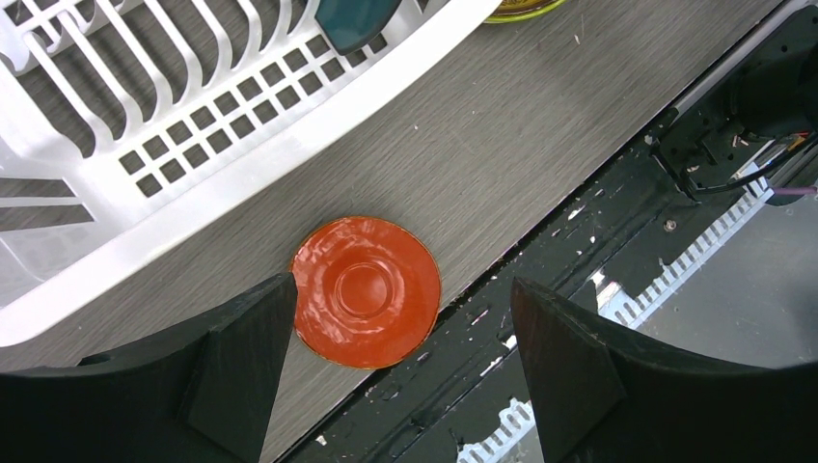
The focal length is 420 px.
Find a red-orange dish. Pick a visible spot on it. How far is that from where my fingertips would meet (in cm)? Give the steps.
Where the fingertips would meet: at (400, 284), depth ~ 14.9 cm
Red-orange dish: at (362, 267), depth ~ 32.3 cm
Forward = object depth - fingertip depth = 32.3 - 14.9 = 17.4 cm
Right of the fingertips ~ -3.3 cm
Down from the fingertips ~ 0.9 cm
Total distance = sqrt(forward**2 + right**2 + down**2) = sqrt(17.4**2 + (-3.3)**2 + 0.9**2) = 17.7 cm
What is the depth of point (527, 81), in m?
0.348
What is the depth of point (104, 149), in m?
0.288
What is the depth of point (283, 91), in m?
0.314
